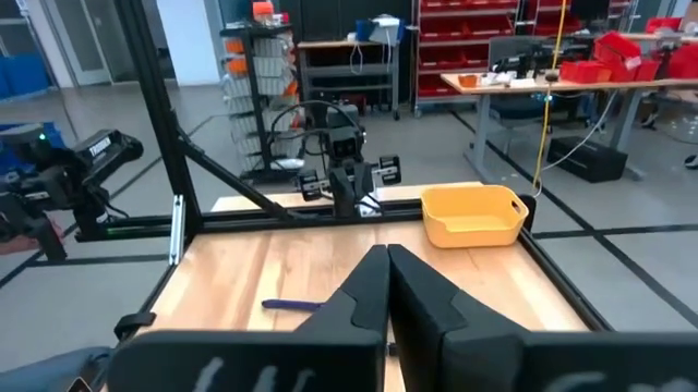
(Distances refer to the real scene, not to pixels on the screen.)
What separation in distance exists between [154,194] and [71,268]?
920 mm

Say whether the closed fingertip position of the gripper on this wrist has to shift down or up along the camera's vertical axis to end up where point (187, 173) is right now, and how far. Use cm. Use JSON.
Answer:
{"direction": "up", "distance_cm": 6.9}

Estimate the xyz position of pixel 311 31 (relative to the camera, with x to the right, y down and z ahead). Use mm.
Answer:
(-447, -1912, 4031)

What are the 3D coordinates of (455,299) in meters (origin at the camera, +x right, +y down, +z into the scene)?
(0.020, 0.020, 0.069)

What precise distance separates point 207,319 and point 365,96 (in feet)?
13.72

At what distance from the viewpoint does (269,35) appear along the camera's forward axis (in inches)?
100.38

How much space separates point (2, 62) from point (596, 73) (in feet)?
14.86

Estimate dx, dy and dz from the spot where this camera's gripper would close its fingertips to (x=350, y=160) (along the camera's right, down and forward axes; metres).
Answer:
(-0.010, -0.083, 0.518)

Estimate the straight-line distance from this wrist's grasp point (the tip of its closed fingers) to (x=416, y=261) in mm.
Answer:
20

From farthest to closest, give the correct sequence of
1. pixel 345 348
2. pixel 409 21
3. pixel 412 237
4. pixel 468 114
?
1. pixel 468 114
2. pixel 409 21
3. pixel 412 237
4. pixel 345 348

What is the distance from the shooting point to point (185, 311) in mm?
604

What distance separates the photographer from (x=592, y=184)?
2656 millimetres

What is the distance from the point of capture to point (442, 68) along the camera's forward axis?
4.21 meters

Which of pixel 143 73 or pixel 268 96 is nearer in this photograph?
pixel 143 73

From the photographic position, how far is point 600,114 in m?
3.40

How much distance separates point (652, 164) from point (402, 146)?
2109mm

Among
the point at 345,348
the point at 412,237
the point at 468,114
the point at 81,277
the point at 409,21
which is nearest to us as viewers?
the point at 345,348

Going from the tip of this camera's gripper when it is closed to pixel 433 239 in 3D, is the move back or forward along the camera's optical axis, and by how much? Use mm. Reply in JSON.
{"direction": "forward", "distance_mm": 615}

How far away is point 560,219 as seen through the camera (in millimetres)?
2268

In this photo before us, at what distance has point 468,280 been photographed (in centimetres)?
63.7

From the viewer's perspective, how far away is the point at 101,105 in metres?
4.94

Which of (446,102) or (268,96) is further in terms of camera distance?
(446,102)

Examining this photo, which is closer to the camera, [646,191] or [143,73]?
[143,73]

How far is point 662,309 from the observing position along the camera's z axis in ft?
5.16

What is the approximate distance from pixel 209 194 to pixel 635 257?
107.82 inches

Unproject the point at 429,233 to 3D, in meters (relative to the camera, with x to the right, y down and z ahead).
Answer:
(0.165, 0.076, 0.739)

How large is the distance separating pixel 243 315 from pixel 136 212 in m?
2.53
